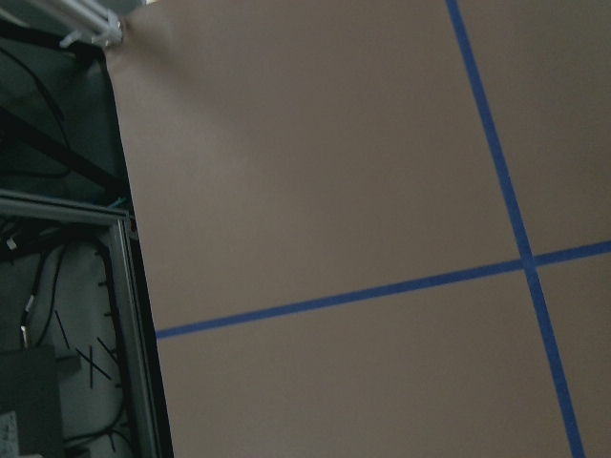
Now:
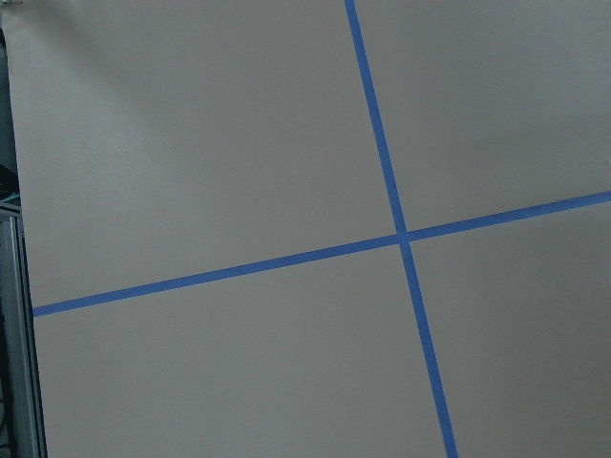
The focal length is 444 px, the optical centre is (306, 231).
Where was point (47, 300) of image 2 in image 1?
[168, 323]
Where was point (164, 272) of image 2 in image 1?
[275, 299]
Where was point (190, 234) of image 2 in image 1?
[298, 261]
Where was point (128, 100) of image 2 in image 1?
[230, 128]
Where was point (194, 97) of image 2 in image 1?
[294, 121]
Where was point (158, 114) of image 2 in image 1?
[259, 141]
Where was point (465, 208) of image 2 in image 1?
[601, 227]
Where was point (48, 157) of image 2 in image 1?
[159, 189]
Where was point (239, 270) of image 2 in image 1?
[349, 297]
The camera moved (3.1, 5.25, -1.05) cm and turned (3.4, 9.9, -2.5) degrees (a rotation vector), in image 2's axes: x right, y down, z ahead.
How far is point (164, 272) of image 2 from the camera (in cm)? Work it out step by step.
Match in image 1: (275, 299)
Lens distortion: small
Without the rotation = (275, 299) rotated by (-3.4, -9.9, 2.5) degrees = (192, 325)
Shift in y = 325 - 272 = 53 px
Pixels from centre = 325 - 231 = 94 px
Depth = (focal length * move down - pixels from centre * move ahead) / shift = (444 * 5.25 - 94 * (-1.05)) / 53 = (2331 - (-98.7)) / 53 = 2429.7 / 53 = 45.8 cm
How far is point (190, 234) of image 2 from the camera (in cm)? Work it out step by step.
Match in image 1: (298, 261)
Lens distortion: small
Without the rotation = (298, 261) rotated by (-3.4, -9.9, 2.5) degrees = (218, 286)
Shift in y = 286 - 234 = 52 px
Pixels from centre = 286 - 231 = 55 px
Depth = (focal length * move down - pixels from centre * move ahead) / shift = (444 * 5.25 - 55 * (-1.05)) / 52 = (2331 - (-57.75)) / 52 = 2388.75 / 52 = 45.9 cm
